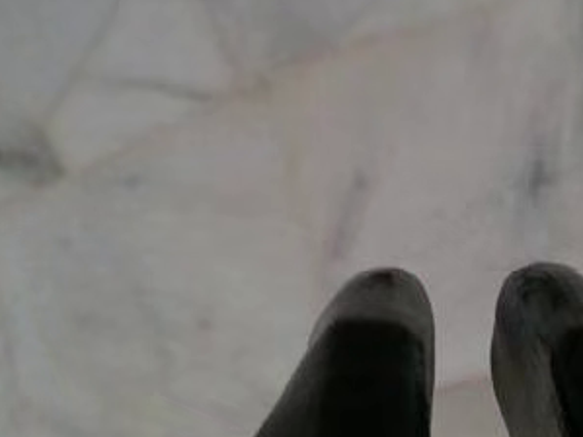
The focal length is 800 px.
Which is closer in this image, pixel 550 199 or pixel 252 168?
pixel 550 199

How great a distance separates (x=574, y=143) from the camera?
68.4 cm

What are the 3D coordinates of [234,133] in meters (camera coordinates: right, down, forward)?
(-0.055, -0.083, 0.806)

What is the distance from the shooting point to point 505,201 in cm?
69.6

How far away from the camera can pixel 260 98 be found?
80.3 cm

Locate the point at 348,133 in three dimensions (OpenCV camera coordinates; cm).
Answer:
(5.4, -8.1, 76.2)

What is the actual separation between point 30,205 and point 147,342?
19.5 cm

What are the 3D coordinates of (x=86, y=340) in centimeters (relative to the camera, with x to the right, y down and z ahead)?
(-20.4, 12.4, 83.0)

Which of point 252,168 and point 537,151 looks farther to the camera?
point 252,168

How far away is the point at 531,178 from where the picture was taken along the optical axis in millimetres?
692

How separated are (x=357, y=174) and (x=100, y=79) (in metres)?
0.30

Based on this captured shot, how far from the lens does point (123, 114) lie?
0.85m

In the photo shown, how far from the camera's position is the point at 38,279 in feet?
2.81

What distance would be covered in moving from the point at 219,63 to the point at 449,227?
0.958ft

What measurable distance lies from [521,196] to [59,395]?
500 mm

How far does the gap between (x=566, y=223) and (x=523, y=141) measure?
8.4 cm

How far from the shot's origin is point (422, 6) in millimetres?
758

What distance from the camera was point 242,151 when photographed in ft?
2.63

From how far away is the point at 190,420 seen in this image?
0.78 meters

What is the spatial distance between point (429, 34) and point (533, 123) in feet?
0.44

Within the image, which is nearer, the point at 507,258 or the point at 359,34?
the point at 507,258
